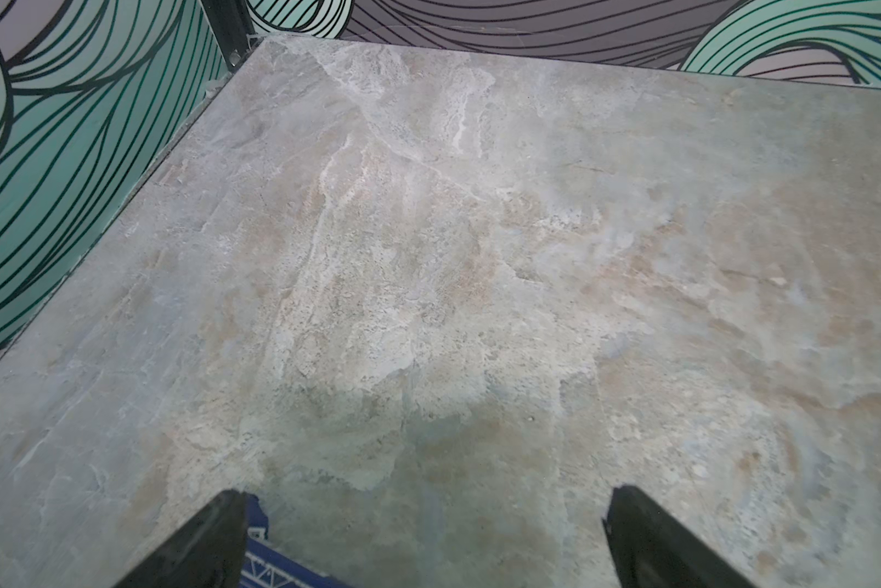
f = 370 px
left/right distance from the fingertips to the flat dark blue card box at [295, 581]
A rough figure will do. Write numbers in words.
Forty-four millimetres left.
In the image seen by the wrist camera, must the arm shift upward or downward to aim at the flat dark blue card box at [295, 581]?
Down.
How far forward of the tool tip is the flat dark blue card box at [295, 581], along the tool axis? A rough figure will do. Write numbers in words.
Six millimetres.
